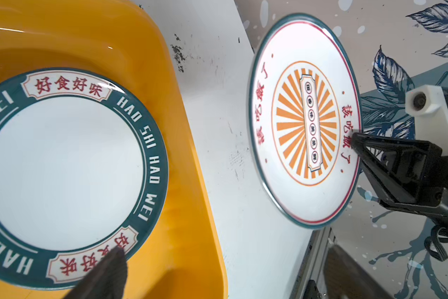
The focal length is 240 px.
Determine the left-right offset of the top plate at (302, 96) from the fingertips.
Right 7.2 centimeters
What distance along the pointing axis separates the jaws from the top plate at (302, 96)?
Around 14.3 centimeters
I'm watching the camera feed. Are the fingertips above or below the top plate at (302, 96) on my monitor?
Below
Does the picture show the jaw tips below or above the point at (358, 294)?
Above
